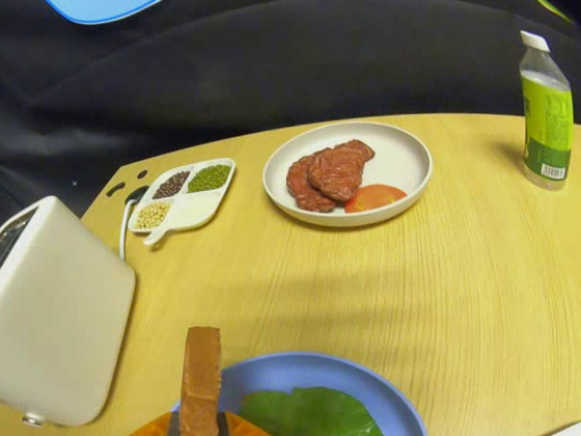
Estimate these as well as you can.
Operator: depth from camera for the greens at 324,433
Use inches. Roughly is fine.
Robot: about 7 in
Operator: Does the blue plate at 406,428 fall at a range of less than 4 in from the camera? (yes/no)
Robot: no
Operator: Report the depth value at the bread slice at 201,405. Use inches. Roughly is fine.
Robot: about 4 in
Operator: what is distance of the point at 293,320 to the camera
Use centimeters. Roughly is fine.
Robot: about 28 cm
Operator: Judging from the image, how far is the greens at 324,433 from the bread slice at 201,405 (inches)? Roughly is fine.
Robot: about 5 in
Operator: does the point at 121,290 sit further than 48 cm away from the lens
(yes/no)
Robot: no
